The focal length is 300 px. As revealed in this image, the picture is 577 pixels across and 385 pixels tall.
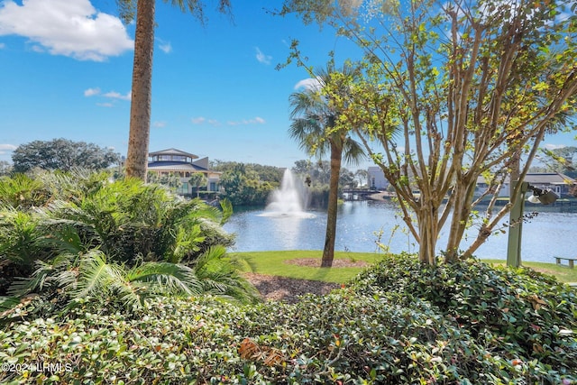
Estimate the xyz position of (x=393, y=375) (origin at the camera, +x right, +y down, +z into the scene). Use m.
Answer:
(0.46, 0.80, 1.32)

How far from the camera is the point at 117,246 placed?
3.18m

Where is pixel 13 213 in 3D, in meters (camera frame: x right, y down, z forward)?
(-2.60, 0.20, 2.88)

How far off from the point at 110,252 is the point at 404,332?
284cm

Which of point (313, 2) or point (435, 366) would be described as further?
point (313, 2)

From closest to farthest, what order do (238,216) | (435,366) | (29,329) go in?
(435,366)
(29,329)
(238,216)

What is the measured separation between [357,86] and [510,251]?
3.29 metres

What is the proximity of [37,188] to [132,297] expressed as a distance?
271 centimetres

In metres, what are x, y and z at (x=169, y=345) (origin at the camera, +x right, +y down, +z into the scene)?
(-0.55, 0.71, 1.41)

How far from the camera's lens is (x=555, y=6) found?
2084 mm

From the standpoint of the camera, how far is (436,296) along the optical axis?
2.38 meters

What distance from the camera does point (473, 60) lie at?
2496mm

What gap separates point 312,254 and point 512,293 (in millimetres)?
8719

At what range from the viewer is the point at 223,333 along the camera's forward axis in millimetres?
1588

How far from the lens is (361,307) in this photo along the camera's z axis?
1904mm

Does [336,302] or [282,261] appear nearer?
[336,302]

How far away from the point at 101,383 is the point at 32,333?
562 millimetres

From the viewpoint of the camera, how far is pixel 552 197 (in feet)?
12.7

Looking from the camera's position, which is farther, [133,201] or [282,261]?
[282,261]

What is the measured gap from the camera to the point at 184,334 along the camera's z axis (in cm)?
158

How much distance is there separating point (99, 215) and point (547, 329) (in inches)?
146

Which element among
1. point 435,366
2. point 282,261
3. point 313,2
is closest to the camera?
point 435,366

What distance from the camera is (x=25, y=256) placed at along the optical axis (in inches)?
109
